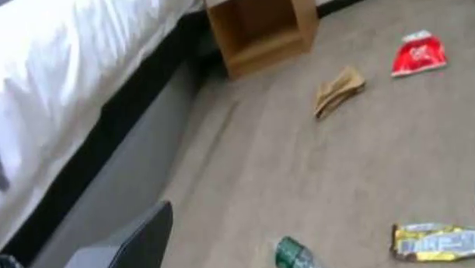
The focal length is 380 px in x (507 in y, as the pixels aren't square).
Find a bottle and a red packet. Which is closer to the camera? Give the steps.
Bottle: pixel (294, 258), depth ≈ 76.1 cm
Red packet: pixel (420, 54), depth ≈ 117.5 cm
Depths: 76.1 < 117.5
Closer: bottle
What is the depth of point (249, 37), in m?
1.90
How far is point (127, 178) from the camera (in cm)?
119.4
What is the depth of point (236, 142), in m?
1.35
